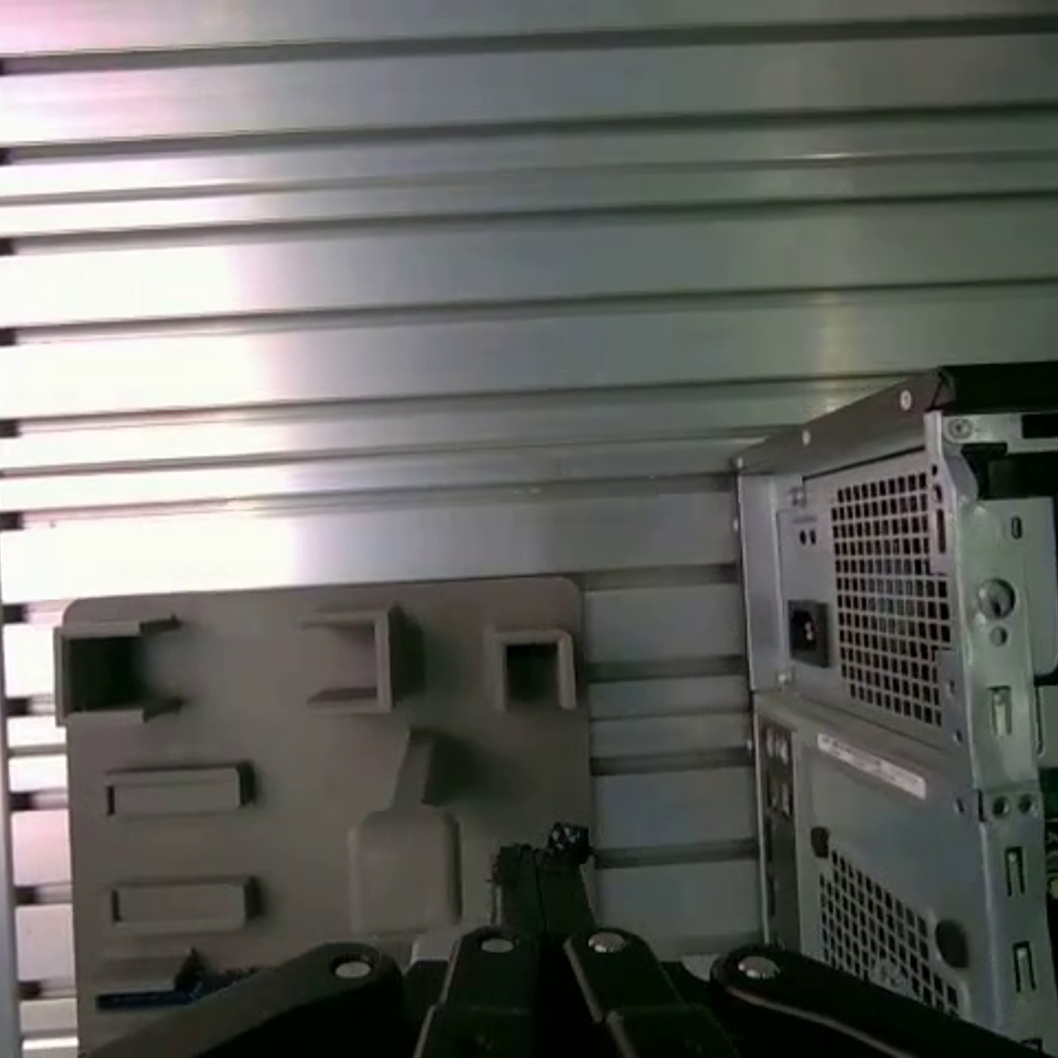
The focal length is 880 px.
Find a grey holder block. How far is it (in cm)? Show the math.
Position in the image: (530, 662)
Edge pixels: (488, 670), (574, 670)
Size in pixels = 574 - 488 = 86 px
Physical size: about 3.2 cm
Depth = focal length * physical size / size in pixels = 880 * 3.2 / 86 = 32.7 cm
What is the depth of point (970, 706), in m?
0.21
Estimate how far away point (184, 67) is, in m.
0.38
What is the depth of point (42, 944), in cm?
36.5
